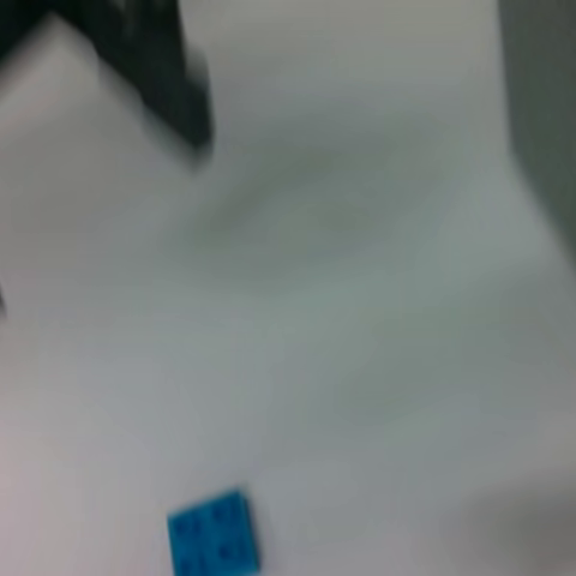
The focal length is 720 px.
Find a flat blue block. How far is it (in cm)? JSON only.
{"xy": [216, 533], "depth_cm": 28.6}
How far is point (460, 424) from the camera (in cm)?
29.3
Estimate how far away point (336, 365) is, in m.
0.324
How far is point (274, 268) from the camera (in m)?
0.365
